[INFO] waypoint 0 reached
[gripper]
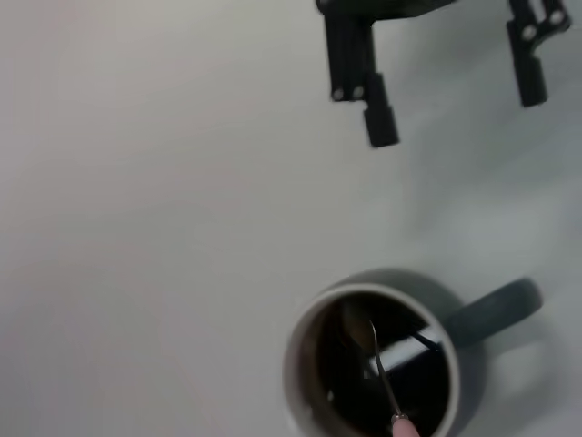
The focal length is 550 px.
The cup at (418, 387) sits 29.1 cm from the camera.
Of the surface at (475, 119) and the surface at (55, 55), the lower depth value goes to the surface at (475, 119).
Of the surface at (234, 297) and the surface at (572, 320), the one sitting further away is the surface at (234, 297).
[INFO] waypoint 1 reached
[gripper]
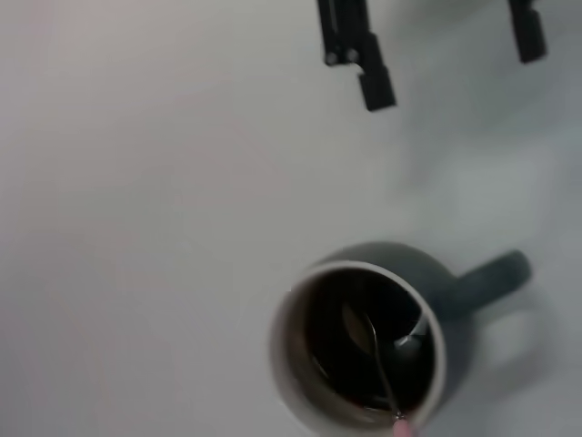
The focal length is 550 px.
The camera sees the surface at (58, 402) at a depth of 39.7 cm.
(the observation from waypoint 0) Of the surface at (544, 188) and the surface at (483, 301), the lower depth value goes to the surface at (483, 301).
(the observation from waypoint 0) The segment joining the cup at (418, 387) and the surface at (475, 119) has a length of 15.0 cm.
